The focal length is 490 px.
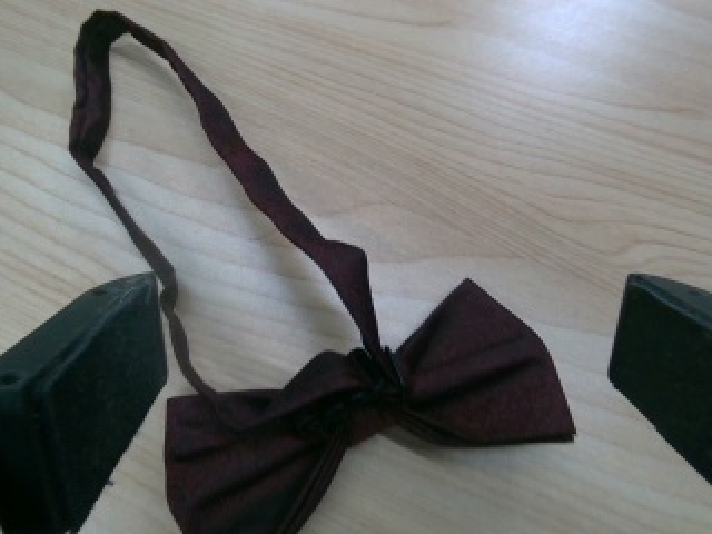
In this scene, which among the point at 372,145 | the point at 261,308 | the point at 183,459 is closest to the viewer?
the point at 183,459

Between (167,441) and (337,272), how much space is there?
7.3 cm

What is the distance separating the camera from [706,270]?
0.183 metres

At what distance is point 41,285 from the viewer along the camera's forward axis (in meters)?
0.169

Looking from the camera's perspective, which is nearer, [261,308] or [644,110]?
[261,308]

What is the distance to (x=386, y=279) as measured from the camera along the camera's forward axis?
17.6cm

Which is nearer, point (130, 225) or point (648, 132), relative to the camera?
point (130, 225)

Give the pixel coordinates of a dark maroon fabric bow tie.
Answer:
(368, 410)

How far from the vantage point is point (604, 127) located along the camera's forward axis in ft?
0.663

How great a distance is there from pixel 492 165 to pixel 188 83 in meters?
0.128

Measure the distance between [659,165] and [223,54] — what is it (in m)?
0.187

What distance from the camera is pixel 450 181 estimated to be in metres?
0.190

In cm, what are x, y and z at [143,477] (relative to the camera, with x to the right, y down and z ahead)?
(-6.7, 6.6, 15.0)

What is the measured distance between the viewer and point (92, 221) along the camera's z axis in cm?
17.8

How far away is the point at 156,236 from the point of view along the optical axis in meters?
0.177

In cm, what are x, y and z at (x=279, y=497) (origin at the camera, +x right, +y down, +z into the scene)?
(-2.2, 6.7, 13.9)

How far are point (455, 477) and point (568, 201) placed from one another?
0.112m

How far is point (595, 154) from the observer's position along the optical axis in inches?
7.78
